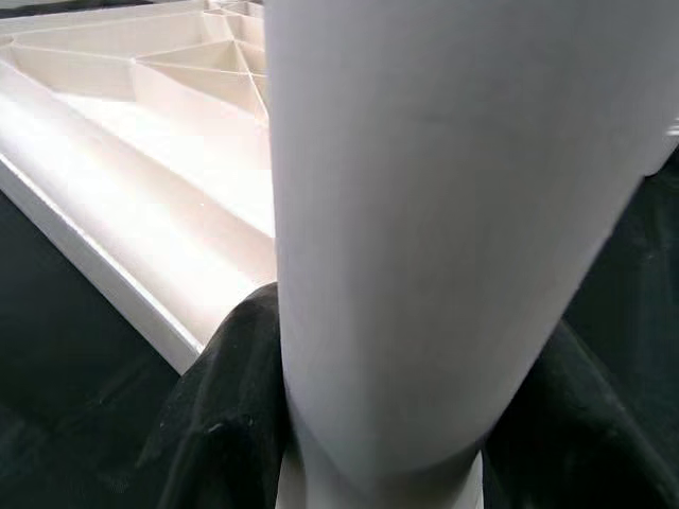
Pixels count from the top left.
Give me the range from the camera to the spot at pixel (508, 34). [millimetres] Approx. 42 millimetres
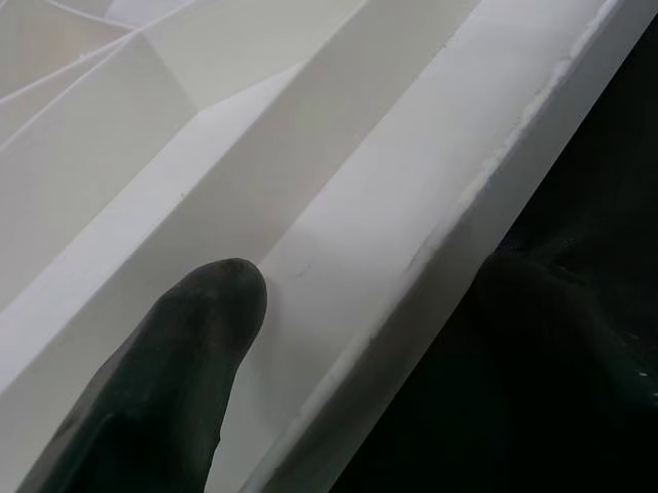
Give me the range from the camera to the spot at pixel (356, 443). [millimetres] Approx. 78 millimetres
